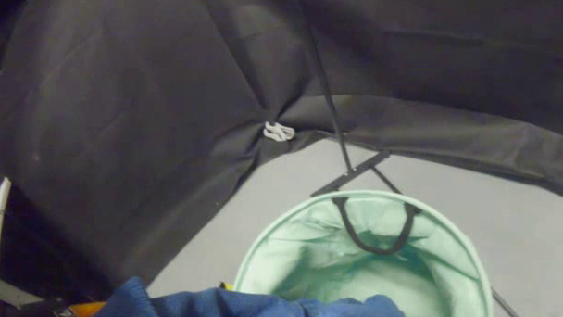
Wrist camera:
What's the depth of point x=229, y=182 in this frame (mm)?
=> That's 1130 millimetres.
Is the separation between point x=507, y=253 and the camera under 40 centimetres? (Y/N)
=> N
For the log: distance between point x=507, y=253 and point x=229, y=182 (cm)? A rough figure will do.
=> Roughly 98 centimetres in a straight line.
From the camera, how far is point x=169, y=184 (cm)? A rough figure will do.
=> 109 centimetres, roughly.
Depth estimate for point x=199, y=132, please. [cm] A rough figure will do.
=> 108 centimetres, roughly.
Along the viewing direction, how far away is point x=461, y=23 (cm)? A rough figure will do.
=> About 53 centimetres from the camera.
